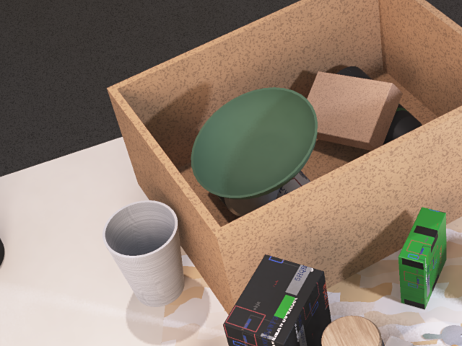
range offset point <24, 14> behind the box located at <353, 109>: 1.90 m
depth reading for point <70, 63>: 2.90 m
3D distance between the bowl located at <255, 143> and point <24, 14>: 2.15 m
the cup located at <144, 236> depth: 1.16 m
